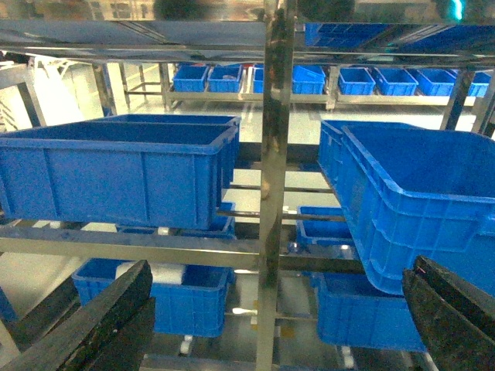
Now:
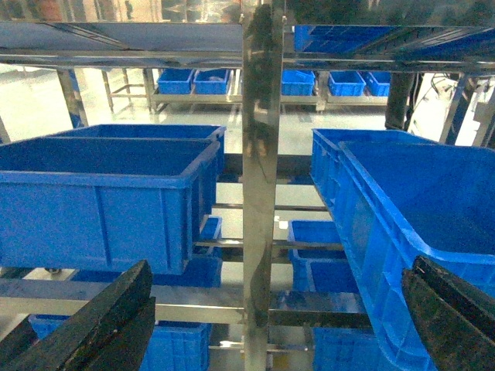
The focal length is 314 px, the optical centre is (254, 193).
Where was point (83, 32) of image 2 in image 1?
[140, 28]
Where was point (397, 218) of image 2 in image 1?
[381, 173]
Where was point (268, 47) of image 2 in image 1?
[282, 36]
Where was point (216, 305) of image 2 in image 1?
[235, 251]
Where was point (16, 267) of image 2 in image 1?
[71, 222]
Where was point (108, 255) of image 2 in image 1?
[148, 211]
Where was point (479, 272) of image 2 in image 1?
[439, 207]
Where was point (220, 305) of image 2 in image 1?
[238, 251]
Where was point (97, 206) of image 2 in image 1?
[141, 169]
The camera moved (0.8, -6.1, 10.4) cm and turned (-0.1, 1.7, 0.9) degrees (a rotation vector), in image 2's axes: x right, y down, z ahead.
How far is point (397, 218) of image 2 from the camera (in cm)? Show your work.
Same point in image 1: (381, 173)
Lens distortion: small
Without the rotation = (381, 173) rotated by (0.1, -1.7, -0.9) degrees = (370, 171)
Shift in y = 171 - 218 = -47 px
Pixels from centre = 171 - 193 = -22 px
Depth = (focal length * move down - pixels from centre * move ahead) / shift = (314 * (-6.1) - (-22) * 10.4) / (-47) = (-1915.4 - (-228.8)) / (-47) = -1686.6 / (-47) = 35.9 cm
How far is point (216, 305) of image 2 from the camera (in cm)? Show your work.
Same point in image 1: (235, 251)
Lens distortion: small
Without the rotation = (235, 251) rotated by (0.1, -1.7, -0.9) degrees = (227, 251)
Shift in y = 251 - 305 = -54 px
Pixels from centre = 251 - 193 = 58 px
Depth = (focal length * move down - pixels from centre * move ahead) / shift = (314 * (-6.1) - 58 * 10.4) / (-54) = (-1915.4 - 603.2) / (-54) = -2518.6 / (-54) = 46.6 cm
